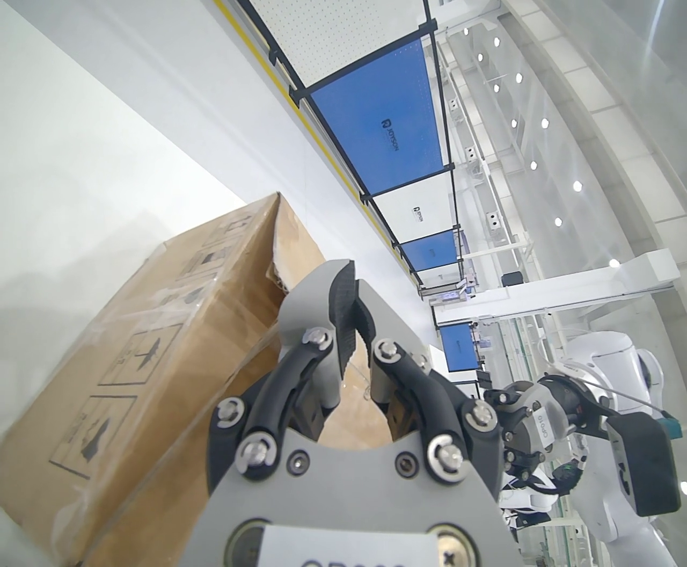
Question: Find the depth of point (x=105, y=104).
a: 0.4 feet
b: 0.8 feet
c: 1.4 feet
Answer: b

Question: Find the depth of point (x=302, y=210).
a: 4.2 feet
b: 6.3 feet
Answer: b

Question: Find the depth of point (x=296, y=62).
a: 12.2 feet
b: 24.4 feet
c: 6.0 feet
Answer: c

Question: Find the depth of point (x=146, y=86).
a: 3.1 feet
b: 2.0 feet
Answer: a

